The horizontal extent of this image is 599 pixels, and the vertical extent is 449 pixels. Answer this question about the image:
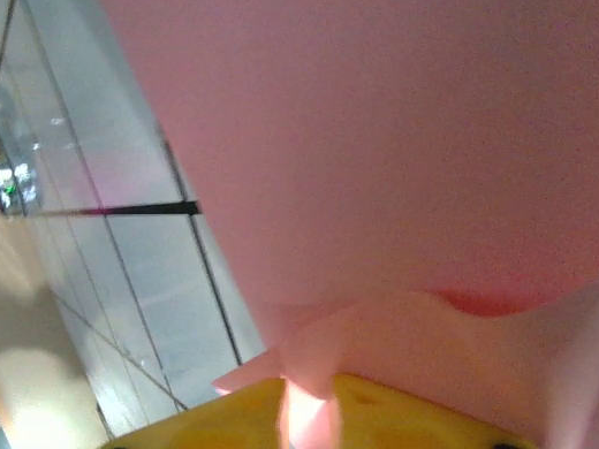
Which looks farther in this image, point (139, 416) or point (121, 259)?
point (139, 416)

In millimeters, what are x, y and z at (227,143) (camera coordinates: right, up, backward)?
(-16, 18, -99)

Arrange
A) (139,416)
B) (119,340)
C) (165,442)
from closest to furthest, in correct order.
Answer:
(165,442) < (119,340) < (139,416)

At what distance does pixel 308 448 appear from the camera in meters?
0.105

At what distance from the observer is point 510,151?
0.167 feet

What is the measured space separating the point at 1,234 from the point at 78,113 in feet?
1.643

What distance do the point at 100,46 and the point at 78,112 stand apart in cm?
5.3

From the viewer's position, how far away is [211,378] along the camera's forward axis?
0.554 feet

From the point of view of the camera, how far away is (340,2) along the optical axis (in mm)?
63

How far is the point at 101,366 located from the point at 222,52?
41.5 centimetres

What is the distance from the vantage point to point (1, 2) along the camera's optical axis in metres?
0.225

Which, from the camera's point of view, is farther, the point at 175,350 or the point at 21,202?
the point at 21,202

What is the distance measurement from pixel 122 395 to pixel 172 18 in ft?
1.187

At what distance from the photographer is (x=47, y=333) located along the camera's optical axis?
617 millimetres

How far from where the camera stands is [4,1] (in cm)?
21.9

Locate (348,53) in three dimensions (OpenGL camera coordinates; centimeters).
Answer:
(0.7, 2.4, -6.5)

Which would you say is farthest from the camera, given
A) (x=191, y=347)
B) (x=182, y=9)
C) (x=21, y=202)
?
(x=21, y=202)

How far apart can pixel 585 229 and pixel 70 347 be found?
70.6 cm

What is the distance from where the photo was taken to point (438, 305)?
6.7 centimetres

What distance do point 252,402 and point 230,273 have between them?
0.048 meters

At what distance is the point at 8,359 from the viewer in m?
0.591

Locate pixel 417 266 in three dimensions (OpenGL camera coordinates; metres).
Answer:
(0.018, -0.006, -0.068)
